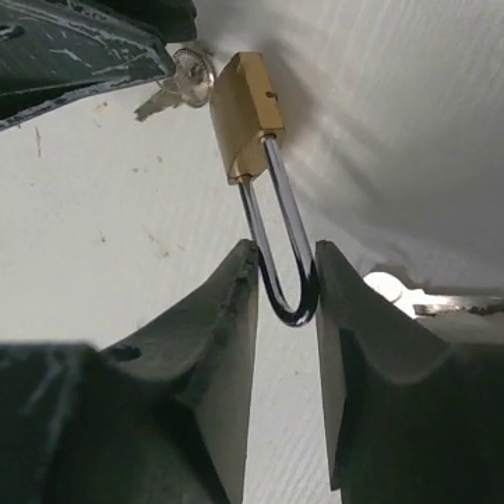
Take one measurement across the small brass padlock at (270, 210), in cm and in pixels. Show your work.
True span ≈ 7.6 cm
Opposite edges: (232, 58), (299, 326)
Span in pixels = √((299 - 232)² + (326 - 58)²) = 276 px
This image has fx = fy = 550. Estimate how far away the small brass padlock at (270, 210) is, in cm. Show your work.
Distance from the camera = focal length × true span / span in pixels = 550 × 7.6 / 276 = 15.1 cm
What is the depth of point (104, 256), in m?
0.246
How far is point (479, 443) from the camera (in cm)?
4.2
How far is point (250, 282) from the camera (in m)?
0.131
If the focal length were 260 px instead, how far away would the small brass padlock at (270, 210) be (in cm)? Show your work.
Distance from the camera = focal length × true span / span in pixels = 260 × 7.6 / 276 = 7.2 cm
